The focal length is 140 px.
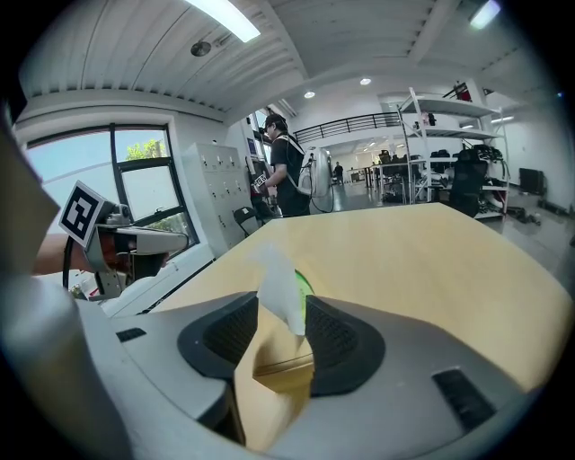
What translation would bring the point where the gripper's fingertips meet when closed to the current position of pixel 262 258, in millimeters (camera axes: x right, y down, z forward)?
(-68, 42, 328)

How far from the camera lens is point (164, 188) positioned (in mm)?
1643

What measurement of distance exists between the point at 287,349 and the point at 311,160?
3.723ft

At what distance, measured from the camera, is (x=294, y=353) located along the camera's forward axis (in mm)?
149

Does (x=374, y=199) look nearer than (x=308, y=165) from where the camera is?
No

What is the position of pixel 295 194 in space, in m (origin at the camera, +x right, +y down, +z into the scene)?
(0.077, -0.290, 1.115)

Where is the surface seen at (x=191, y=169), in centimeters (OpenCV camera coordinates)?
(-130.8, -83.4, 158.7)

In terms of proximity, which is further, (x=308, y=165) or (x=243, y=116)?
(x=243, y=116)

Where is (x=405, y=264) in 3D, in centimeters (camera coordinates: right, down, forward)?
(26.7, 7.9, 24.1)

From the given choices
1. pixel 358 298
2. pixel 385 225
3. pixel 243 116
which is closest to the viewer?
pixel 358 298

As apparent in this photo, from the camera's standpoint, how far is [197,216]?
74.64 inches

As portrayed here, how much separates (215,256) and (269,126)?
201.3cm

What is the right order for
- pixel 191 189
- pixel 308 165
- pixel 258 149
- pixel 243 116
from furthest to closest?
pixel 258 149 > pixel 243 116 > pixel 191 189 > pixel 308 165

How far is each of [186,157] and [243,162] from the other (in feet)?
4.557

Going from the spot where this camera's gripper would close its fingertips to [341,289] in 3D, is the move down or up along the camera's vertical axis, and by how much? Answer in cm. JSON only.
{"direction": "down", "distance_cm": 6.6}

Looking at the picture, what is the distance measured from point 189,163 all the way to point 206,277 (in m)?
1.943

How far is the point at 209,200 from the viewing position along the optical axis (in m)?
1.672

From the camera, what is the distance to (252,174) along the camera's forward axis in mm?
2797

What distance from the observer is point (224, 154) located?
72.60 inches

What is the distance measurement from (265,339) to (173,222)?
8.062ft

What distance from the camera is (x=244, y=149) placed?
289.1 cm

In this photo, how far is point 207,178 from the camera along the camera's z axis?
1.610 m

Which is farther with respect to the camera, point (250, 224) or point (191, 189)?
point (250, 224)

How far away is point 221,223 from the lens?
1.810 meters

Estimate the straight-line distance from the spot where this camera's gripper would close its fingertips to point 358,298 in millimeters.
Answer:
186

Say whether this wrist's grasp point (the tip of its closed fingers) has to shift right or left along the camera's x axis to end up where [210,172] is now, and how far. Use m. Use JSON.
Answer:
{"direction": "left", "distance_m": 1.018}

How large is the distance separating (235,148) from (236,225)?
52.67 inches
